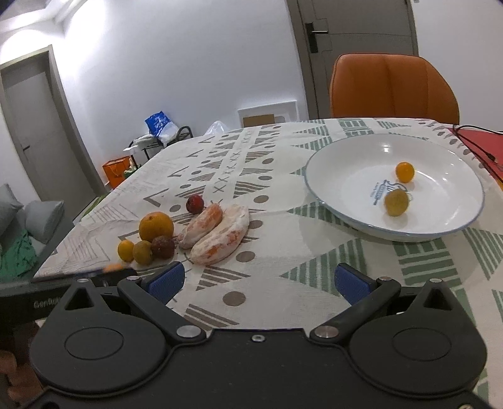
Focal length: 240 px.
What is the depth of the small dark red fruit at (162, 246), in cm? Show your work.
Physical span ≈ 2.5 cm
Endpoints: (162, 235), (162, 259)
Span in the image = 259 − 235 = 24 px
Distance from the camera = focal length × physical span ÷ span in the image = 240 × 2.5 ÷ 24 = 25.0 cm
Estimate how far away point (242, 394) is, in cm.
3.6
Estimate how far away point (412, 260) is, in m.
0.167
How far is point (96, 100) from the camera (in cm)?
185.4
